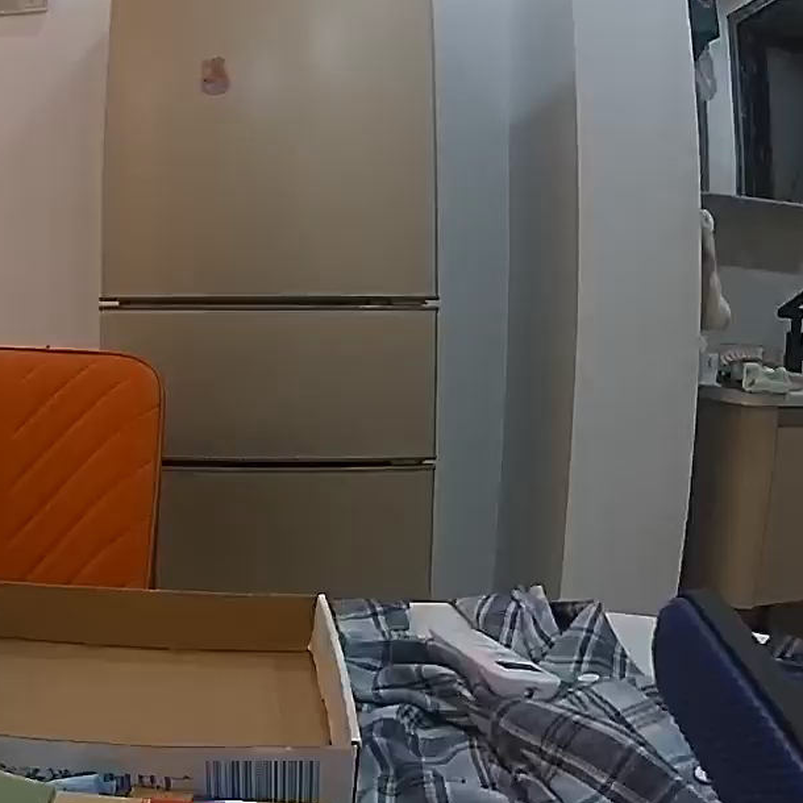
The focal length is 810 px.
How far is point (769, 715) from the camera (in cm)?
7.6
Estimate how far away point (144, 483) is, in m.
0.748
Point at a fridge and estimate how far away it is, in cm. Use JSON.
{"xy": [271, 62], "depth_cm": 119.1}
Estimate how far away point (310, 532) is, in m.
1.231
